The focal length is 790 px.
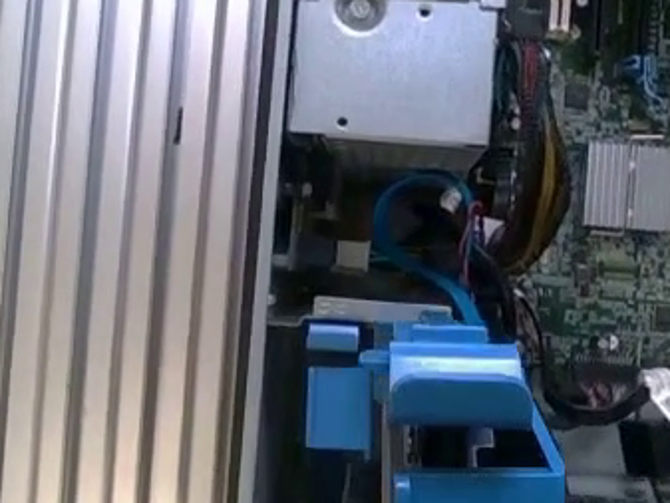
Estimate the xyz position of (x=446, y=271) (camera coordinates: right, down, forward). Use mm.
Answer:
(44, 8, 307)

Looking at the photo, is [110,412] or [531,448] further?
[110,412]

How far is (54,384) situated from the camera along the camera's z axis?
42.1 centimetres

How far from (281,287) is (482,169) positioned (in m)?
0.142

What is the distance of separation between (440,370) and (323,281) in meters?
0.188

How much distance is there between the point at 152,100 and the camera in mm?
422

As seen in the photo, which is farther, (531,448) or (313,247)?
(313,247)

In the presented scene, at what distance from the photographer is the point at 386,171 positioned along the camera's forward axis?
0.303m

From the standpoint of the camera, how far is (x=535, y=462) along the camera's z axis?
11.1 centimetres

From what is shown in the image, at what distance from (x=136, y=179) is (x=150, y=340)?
8.5cm

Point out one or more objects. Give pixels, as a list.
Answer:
- looped blue cable [426, 213]

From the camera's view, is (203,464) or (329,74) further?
(203,464)

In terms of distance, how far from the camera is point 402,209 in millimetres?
321

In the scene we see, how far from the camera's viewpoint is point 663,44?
0.376 meters

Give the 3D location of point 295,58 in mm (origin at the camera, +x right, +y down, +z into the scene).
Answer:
(-12, -60, 244)

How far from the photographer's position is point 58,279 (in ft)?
1.382

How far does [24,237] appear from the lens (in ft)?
1.387

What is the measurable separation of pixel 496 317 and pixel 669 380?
0.067 meters
